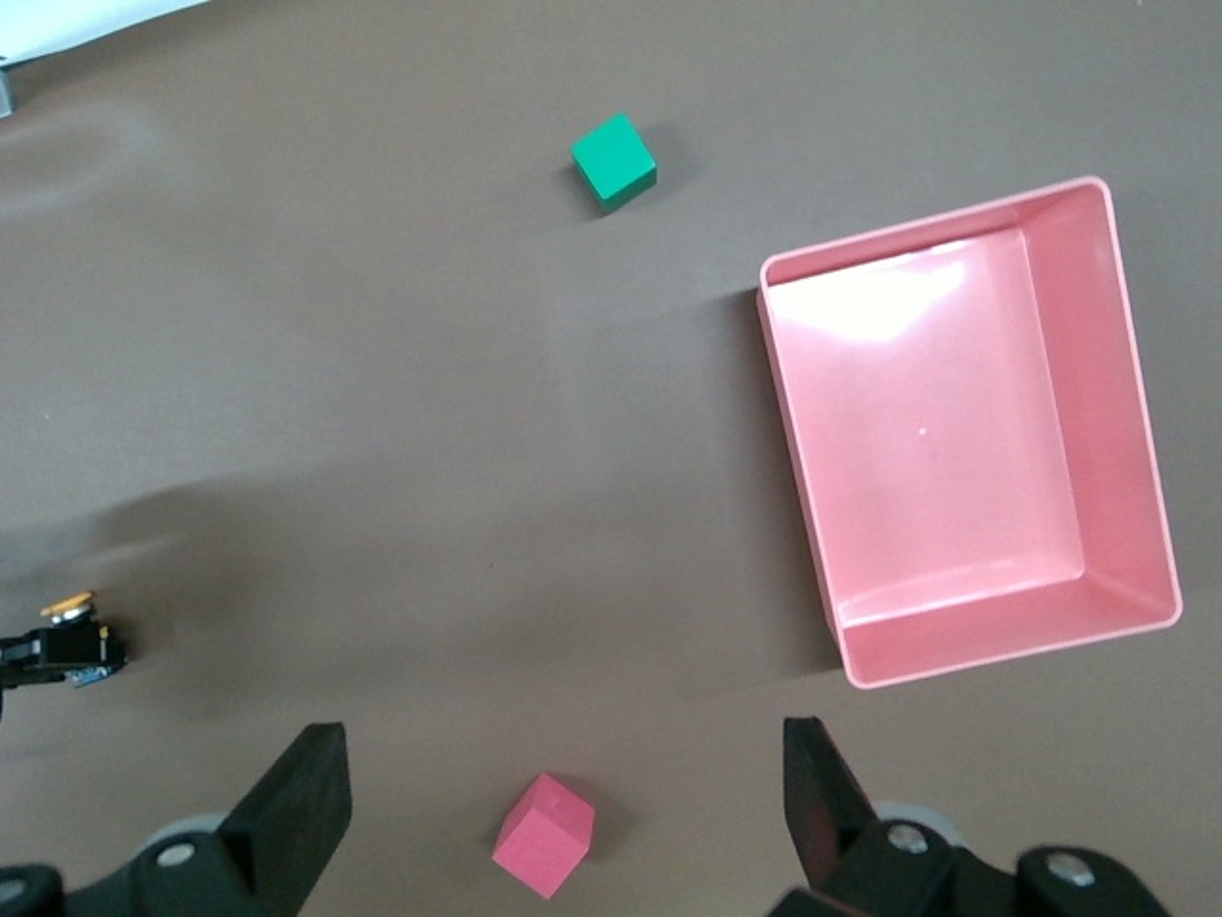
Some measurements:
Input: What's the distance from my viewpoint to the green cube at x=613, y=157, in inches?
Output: That's 22.1 inches.
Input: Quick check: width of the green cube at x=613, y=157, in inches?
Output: Best guess: 2.0 inches.
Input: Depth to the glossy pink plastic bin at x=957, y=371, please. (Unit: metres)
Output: Its depth is about 0.610 metres.
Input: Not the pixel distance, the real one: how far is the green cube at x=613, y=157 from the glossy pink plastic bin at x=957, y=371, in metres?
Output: I'd say 0.329 metres.
